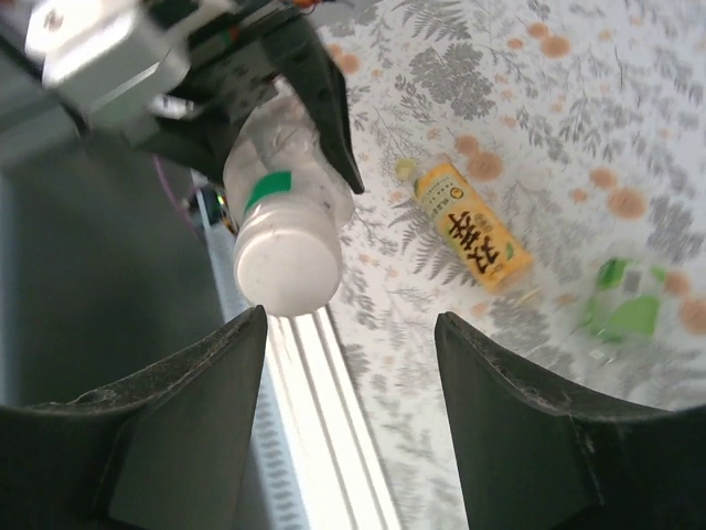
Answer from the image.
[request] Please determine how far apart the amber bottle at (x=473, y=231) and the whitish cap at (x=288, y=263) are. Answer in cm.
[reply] around 36.0 cm
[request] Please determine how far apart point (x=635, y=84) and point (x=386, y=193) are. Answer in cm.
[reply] around 36.1 cm
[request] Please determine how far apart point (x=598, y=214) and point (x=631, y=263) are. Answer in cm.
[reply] around 10.2 cm
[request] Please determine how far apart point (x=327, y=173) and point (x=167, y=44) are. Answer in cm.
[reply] around 9.2 cm
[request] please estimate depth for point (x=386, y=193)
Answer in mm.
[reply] around 584 mm
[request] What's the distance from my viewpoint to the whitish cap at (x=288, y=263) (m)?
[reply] around 0.152 m
